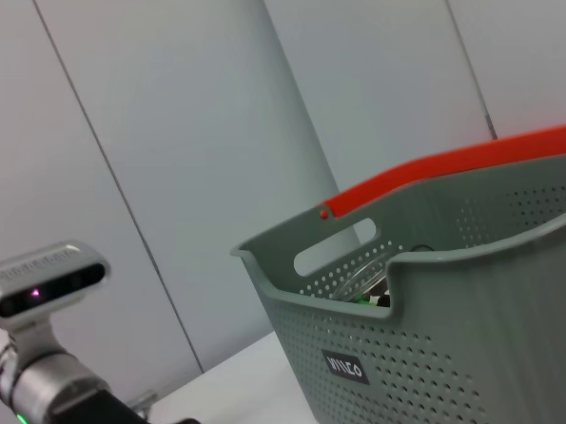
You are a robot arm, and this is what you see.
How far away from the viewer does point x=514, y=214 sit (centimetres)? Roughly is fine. 57 centimetres
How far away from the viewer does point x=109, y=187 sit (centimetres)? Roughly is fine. 84 centimetres
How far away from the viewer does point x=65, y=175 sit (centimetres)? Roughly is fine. 81 centimetres
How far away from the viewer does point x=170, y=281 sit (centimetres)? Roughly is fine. 87 centimetres
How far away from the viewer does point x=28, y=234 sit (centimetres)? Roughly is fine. 79 centimetres
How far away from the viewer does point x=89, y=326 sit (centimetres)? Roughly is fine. 82 centimetres
